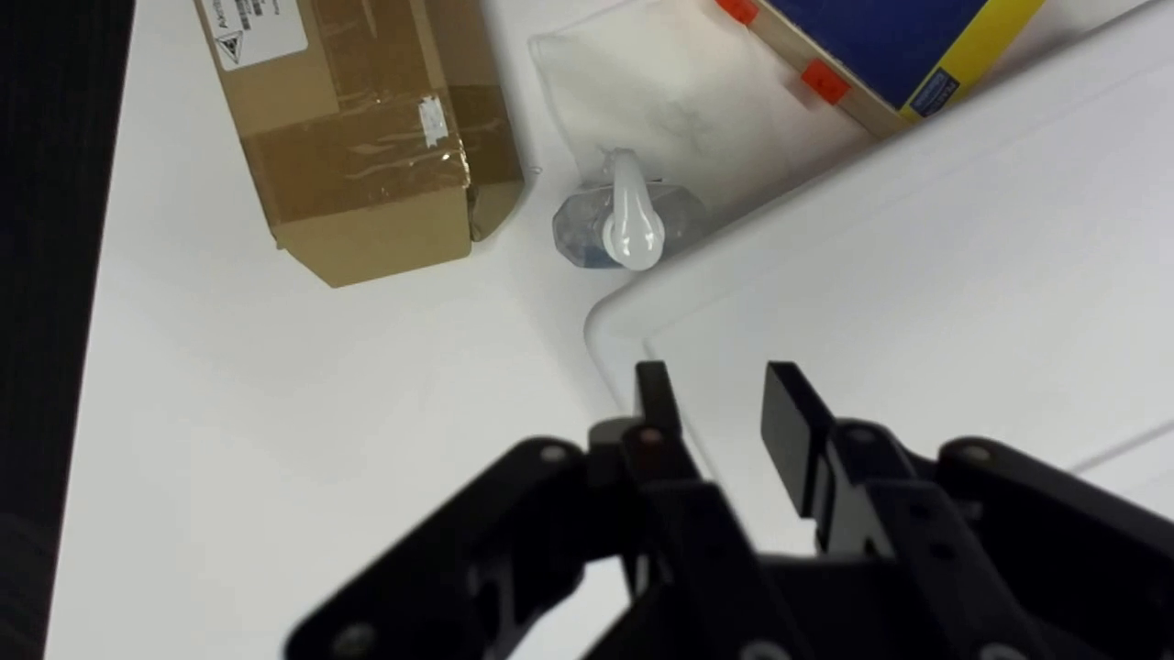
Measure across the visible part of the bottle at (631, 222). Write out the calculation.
Real size: about 5.6 cm
Opposite edges: (590, 268), (667, 184)
Size in the image = sqrt((667 - 590)^2 + (268 - 184)^2) = 114 px
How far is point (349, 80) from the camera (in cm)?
35.1
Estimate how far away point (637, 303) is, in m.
0.306
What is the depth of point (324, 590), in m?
0.484
